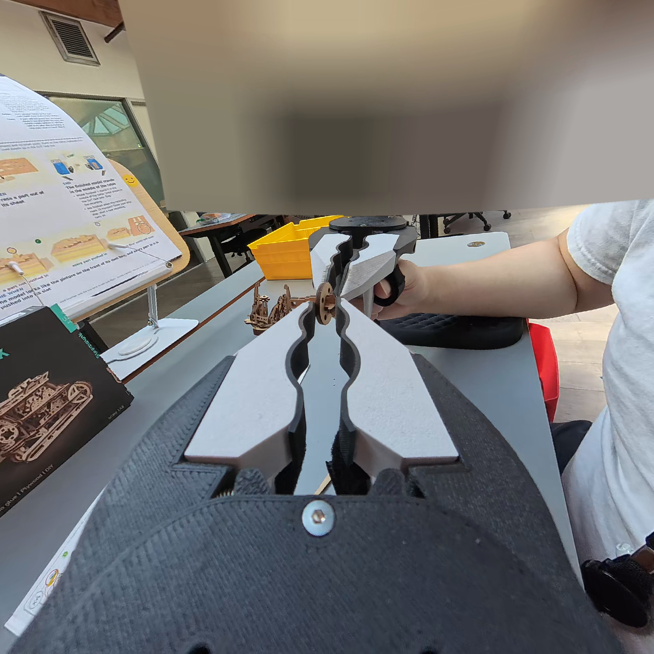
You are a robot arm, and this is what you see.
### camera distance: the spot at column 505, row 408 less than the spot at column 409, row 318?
Yes.

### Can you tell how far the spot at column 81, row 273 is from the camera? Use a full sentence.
From where the picture was taken, the spot at column 81, row 273 is about 435 mm away.

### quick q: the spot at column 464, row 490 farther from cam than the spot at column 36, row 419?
No.

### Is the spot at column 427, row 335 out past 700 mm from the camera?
No.

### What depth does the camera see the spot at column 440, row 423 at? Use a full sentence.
The spot at column 440, row 423 is at a depth of 72 mm.

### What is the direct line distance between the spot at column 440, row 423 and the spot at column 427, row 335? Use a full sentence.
In the real scene, the spot at column 440, row 423 and the spot at column 427, row 335 are separated by 305 mm, point to point.

